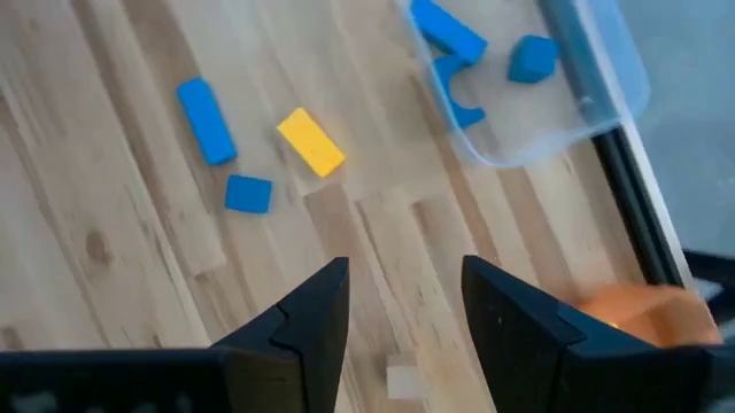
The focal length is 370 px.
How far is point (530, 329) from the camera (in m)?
0.068
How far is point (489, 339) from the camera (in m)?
0.085
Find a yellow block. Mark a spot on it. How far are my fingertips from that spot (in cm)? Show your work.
Where the fingertips would meet: at (410, 271), depth ≈ 10.9 cm
Yellow block: at (304, 135), depth ≈ 33.4 cm
Ahead = object depth - fingertip depth = 33.4 - 10.9 = 22.5 cm
Right of the fingertips ≈ -7.3 cm
Down from the fingertips ≈ -8.3 cm
Distance = sqrt(ahead^2 + right^2 + down^2) = sqrt(22.5^2 + (-7.3)^2 + (-8.3)^2) = 25.1 cm
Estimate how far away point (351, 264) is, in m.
0.351
